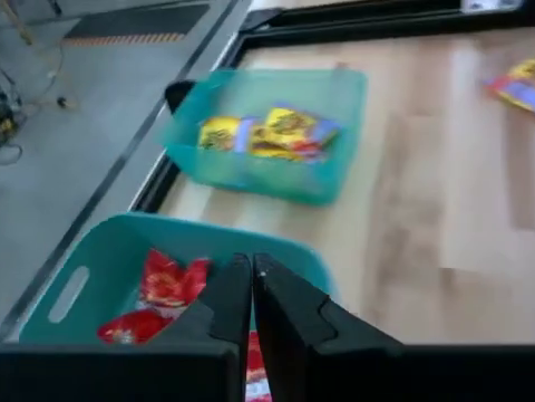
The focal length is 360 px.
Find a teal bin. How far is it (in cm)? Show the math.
Position in the image: (239, 93)
Edges: (251, 191), (273, 70)
Span in the image = sqrt((273 - 251)**2 + (191 - 70)**2) = 123 px
Actual span ~ 13.4 cm
Distance from the camera = focal length * actual span / span in the image = 360 * 13.4 / 123 = 39.2 cm
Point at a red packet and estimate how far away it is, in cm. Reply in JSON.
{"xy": [139, 324], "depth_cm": 29.7}
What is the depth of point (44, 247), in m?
1.722
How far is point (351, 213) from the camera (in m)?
0.326
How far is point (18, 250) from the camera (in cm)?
176.6
